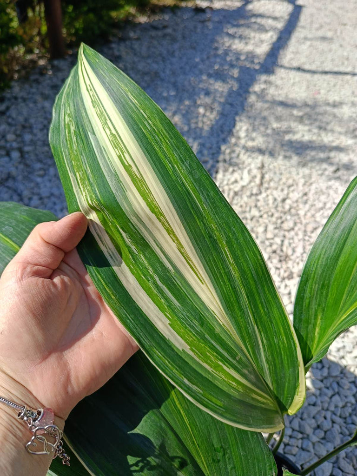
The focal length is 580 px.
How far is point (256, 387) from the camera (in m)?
0.361
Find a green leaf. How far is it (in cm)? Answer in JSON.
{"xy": [172, 251], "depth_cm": 36.8}
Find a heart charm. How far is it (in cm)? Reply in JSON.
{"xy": [43, 440], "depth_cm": 35.2}
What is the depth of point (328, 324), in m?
0.373
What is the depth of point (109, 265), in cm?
36.7
